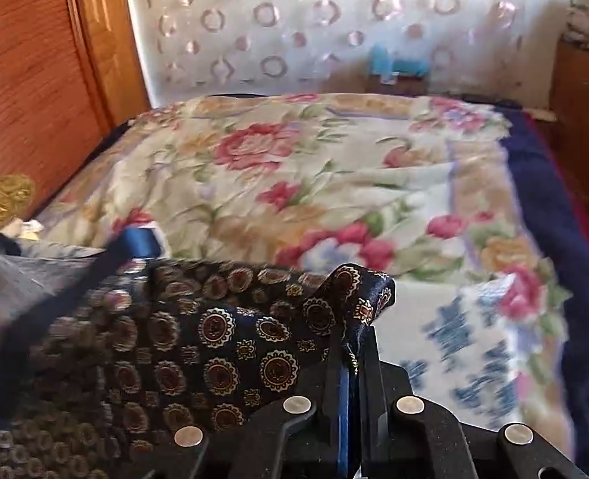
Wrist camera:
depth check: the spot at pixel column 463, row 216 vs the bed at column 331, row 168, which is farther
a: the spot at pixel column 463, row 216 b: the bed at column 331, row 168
b

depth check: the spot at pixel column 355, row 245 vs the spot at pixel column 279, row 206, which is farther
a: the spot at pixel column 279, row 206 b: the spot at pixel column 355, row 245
a

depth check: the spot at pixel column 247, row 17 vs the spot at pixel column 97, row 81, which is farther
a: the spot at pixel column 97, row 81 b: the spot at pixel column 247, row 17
b

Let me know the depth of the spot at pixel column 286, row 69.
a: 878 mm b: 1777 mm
b

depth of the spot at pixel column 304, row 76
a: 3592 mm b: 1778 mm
b

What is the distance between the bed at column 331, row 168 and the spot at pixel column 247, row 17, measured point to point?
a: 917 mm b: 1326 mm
b

